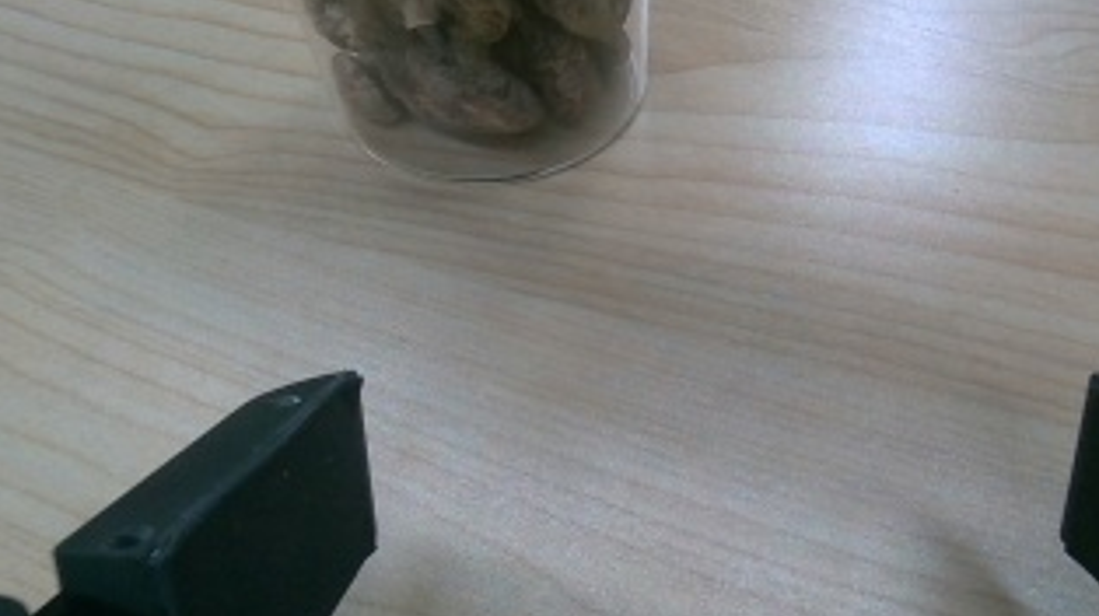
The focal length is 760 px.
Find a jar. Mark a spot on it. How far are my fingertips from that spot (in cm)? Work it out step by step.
Where the fingertips would meet: pixel (713, 393), depth ≈ 11.2 cm
Jar: pixel (477, 26), depth ≈ 12.0 cm
Ahead = object depth − fingertip depth = 12.0 − 11.2 = 0.8 cm
Right of the fingertips ≈ -3.6 cm
Down from the fingertips ≈ -5.8 cm
Distance = √(ahead² + right² + down²) = √(0.8² + (-3.6)² + (-5.8)²) = 6.9 cm
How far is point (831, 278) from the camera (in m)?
0.135
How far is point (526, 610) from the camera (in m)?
0.102
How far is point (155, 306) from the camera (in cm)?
12.8
